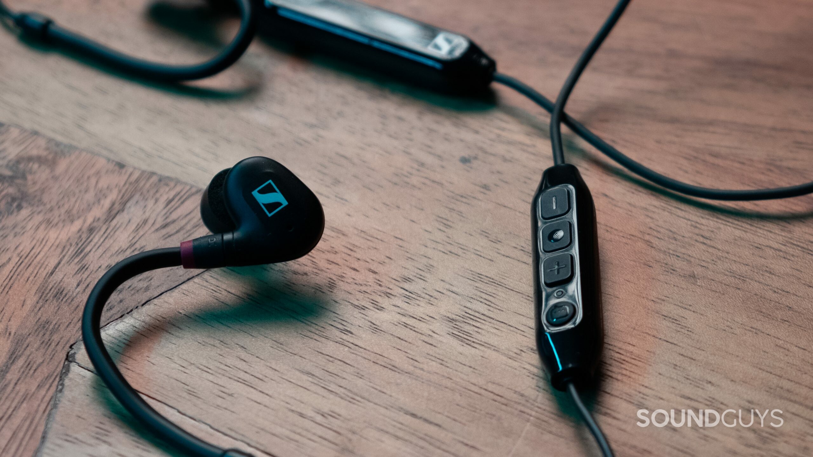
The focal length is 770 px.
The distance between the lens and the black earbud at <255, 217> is 15.5 cm.
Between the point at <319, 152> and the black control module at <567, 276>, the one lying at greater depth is the point at <319, 152>.
